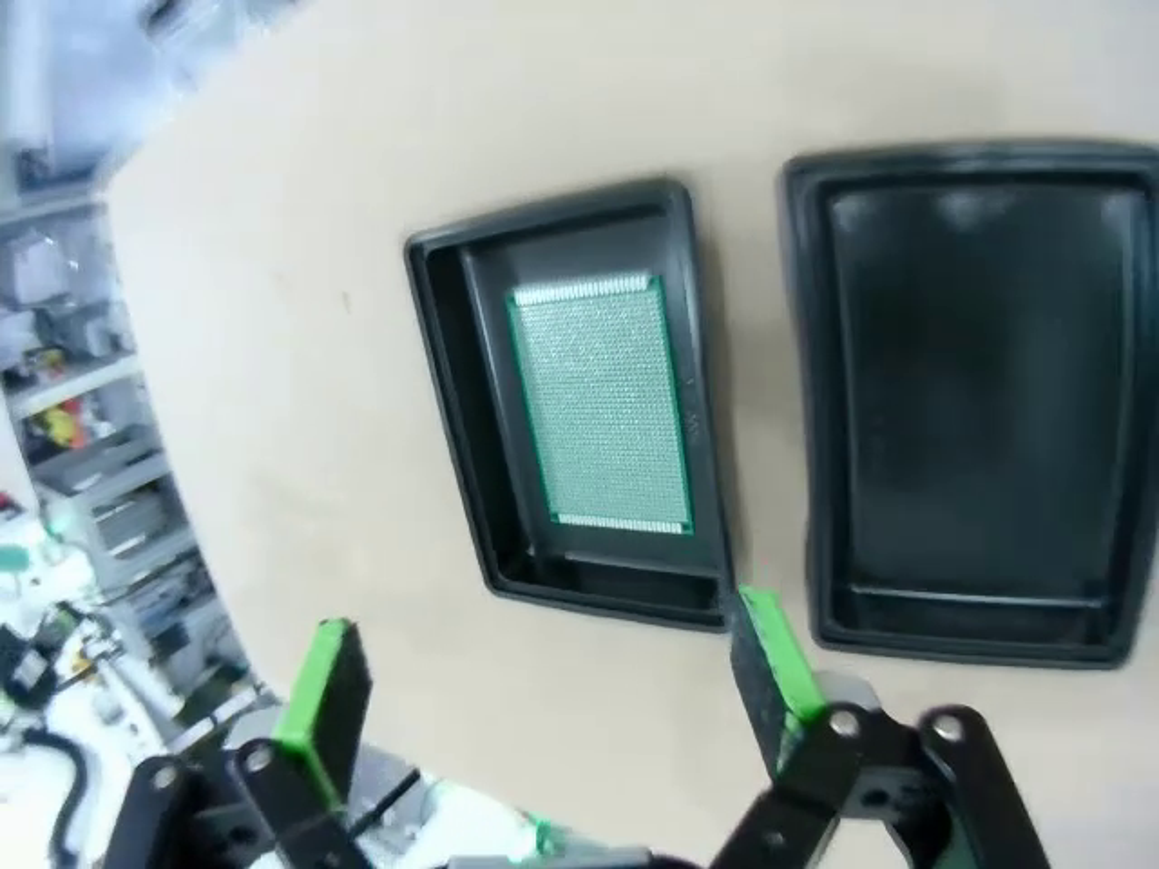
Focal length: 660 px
A ruler laid along the green BCB would read about 4.8 in.
The camera is separated from the green BCB by 11.8 in.
